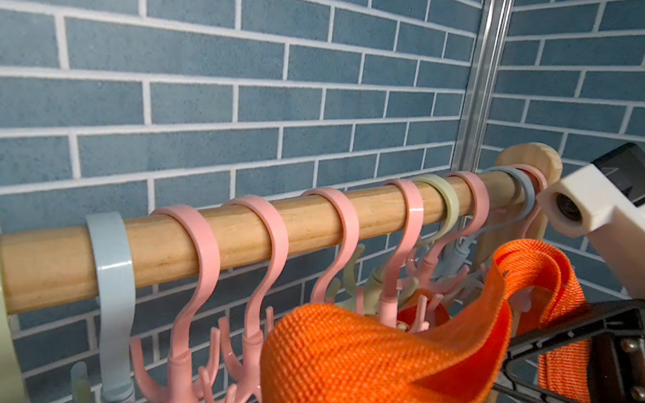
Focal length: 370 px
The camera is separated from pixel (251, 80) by 0.386 m.
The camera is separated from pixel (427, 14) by 0.562 m.
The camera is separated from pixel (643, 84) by 0.567 m.
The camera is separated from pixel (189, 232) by 0.155 m.
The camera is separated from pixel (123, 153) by 0.312 m.
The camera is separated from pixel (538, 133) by 0.656 m.
